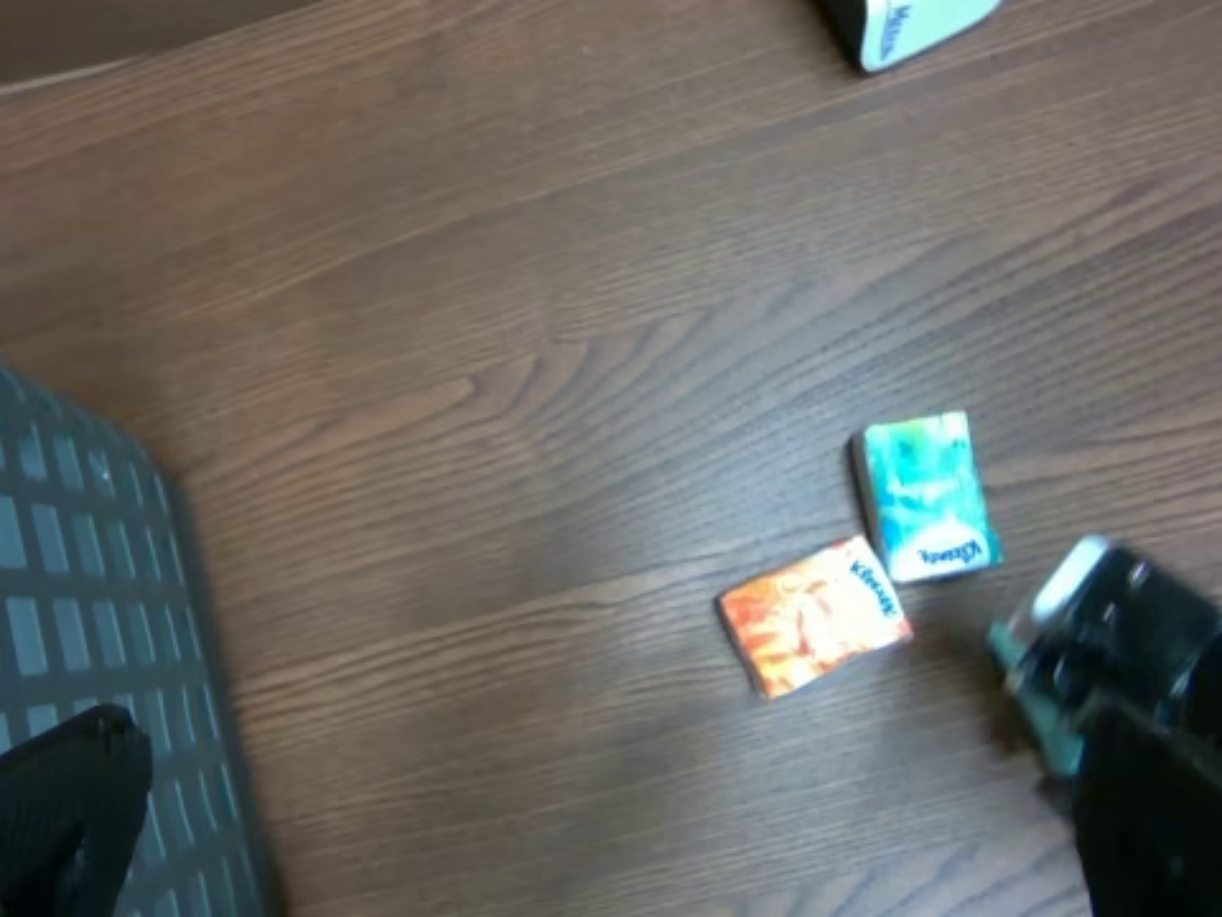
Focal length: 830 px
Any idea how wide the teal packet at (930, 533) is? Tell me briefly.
Best guess: 0.051 meters.
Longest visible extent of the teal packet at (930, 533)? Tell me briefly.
My estimate is 0.073 meters.
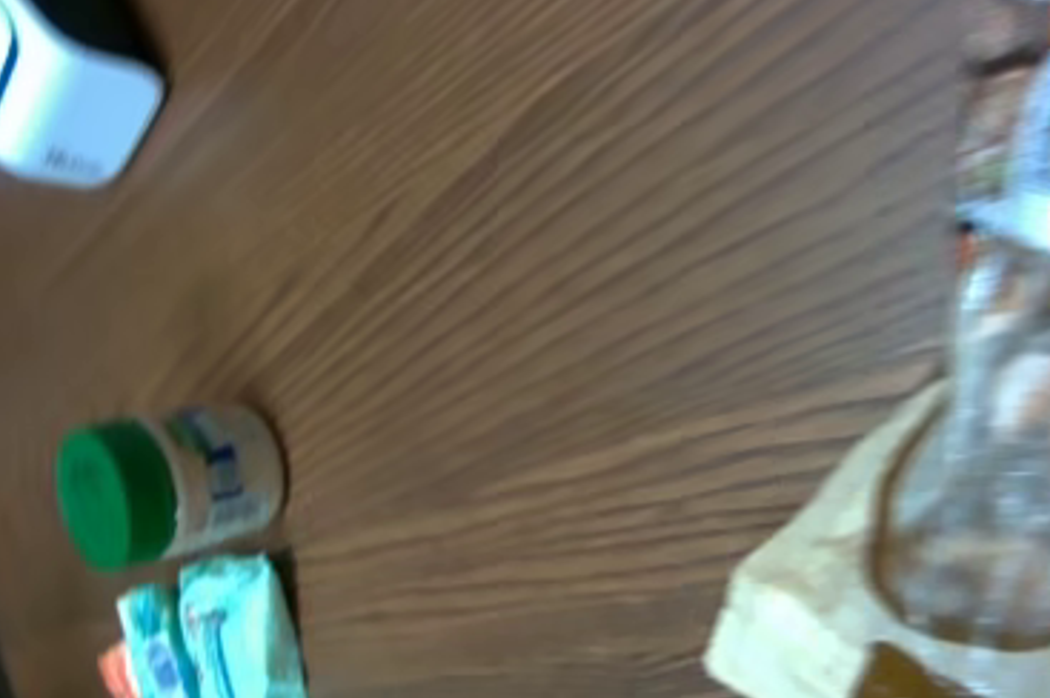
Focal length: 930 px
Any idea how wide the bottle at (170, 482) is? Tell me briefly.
Best guess: 0.061 meters.
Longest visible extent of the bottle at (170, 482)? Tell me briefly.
My estimate is 0.101 meters.
